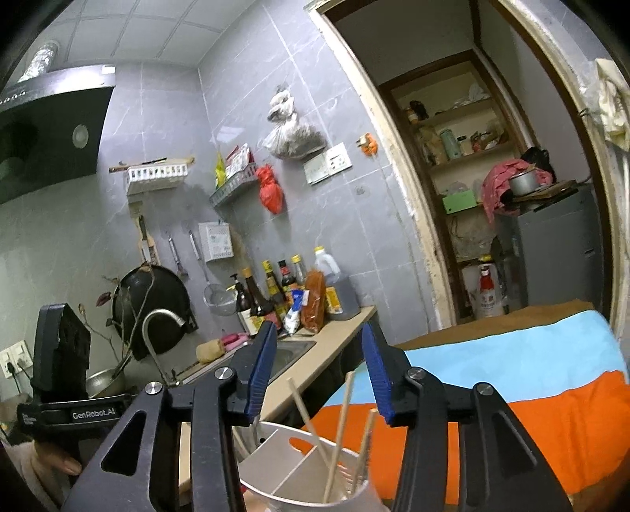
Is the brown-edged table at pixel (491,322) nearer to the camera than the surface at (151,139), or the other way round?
The closer one is the brown-edged table at pixel (491,322).
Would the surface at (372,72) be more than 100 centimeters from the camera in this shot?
yes
